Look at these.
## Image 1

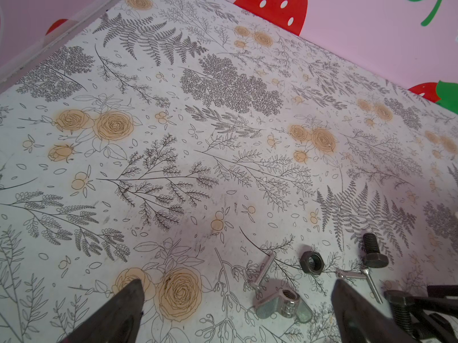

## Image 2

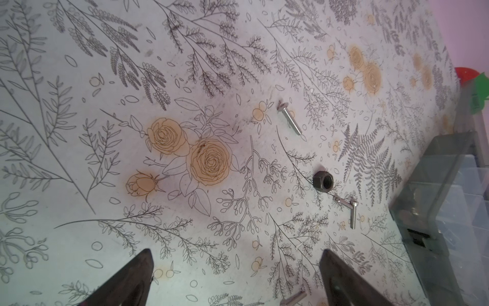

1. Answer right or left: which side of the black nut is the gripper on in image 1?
Left.
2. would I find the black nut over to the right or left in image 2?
Right.
